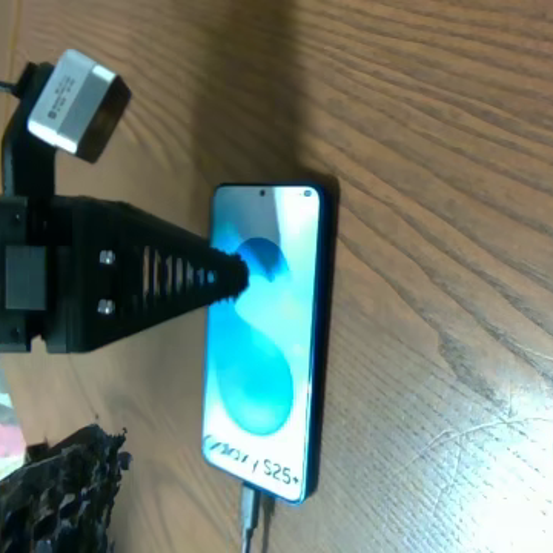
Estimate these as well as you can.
Left or right: where is the phone @ [271, 217] relative to the jaws? Tell me briefly.
Left, that's it.

Please report the distance between the lens and the phone @ [271, 217]. Roughly is fine. Answer in a sentence.
It's about 25 cm away.

